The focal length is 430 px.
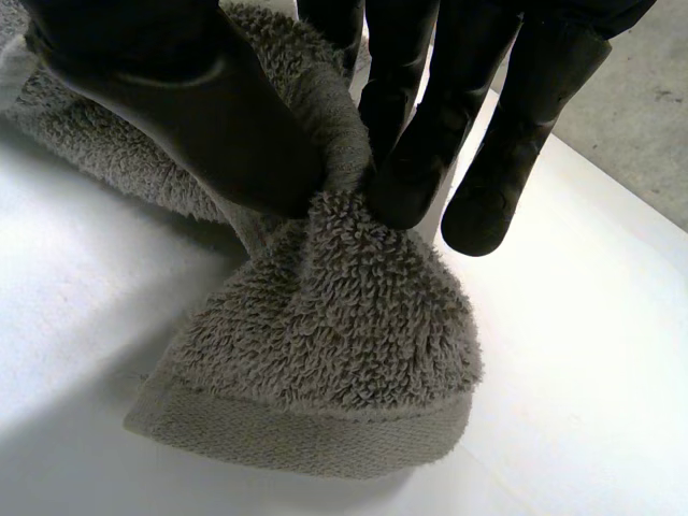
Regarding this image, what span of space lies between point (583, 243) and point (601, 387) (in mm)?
155

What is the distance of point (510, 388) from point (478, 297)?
6.4 cm

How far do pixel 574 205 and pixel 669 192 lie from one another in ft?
0.662

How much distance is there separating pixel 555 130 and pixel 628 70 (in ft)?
0.338

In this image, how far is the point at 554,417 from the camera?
0.866ft

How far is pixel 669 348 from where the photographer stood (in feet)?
1.143

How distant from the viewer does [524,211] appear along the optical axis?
1.306ft

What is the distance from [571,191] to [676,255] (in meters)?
0.141

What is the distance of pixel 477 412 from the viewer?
9.70 inches

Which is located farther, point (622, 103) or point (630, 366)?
point (622, 103)

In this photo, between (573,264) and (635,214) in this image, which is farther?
(635,214)

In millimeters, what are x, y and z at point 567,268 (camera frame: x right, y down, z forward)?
(195, 12, 362)

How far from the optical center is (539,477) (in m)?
0.236

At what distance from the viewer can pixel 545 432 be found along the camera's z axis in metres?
0.255

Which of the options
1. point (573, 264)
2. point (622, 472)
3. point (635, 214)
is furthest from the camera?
point (635, 214)

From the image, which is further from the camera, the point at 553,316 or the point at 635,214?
the point at 635,214

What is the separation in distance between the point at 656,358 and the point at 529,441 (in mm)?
168

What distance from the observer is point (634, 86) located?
518 mm

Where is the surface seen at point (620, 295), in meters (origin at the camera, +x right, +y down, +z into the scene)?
(0.246, 0.036, 0.367)

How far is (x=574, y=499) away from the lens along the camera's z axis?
0.777 feet

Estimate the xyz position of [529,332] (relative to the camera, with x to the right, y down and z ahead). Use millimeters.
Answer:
(134, 55, 299)

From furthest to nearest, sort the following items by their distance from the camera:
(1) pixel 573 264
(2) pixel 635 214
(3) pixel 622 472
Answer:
1. (2) pixel 635 214
2. (1) pixel 573 264
3. (3) pixel 622 472

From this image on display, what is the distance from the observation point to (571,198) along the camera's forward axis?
460 millimetres
